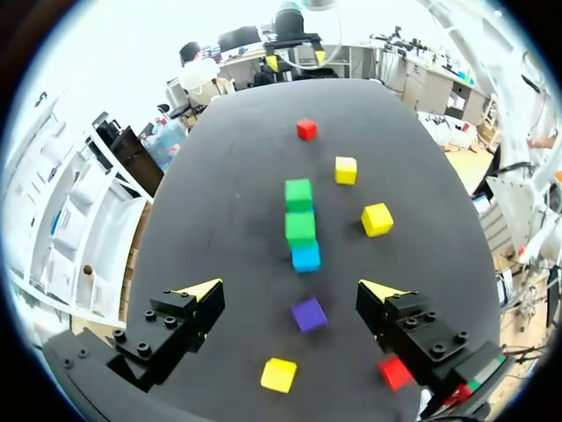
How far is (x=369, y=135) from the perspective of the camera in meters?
0.354

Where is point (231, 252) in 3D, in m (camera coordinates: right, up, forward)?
(-0.084, -0.055, 0.255)

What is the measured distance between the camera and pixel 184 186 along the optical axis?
346mm

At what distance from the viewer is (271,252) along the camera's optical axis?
24.8 centimetres

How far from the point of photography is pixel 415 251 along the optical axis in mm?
216

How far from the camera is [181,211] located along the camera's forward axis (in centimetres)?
31.1

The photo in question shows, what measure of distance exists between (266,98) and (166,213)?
467 millimetres

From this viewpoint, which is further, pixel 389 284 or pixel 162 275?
pixel 162 275

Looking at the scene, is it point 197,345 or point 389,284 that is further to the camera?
point 389,284

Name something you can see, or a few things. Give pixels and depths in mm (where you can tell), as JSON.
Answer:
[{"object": "red cube", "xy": [395, 372]}, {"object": "purple cube", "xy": [308, 313], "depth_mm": 175}, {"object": "yellow cube", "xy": [278, 375]}]

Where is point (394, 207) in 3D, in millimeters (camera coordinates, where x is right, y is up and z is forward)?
(165, 11, 258)

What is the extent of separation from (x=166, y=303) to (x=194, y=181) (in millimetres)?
343

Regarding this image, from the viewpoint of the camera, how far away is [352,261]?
8.93 inches

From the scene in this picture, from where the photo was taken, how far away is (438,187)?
264 mm

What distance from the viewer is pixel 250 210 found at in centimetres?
28.9

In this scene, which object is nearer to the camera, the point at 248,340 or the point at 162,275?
the point at 248,340

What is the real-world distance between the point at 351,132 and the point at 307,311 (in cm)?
36.2

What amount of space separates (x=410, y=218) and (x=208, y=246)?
0.317 metres
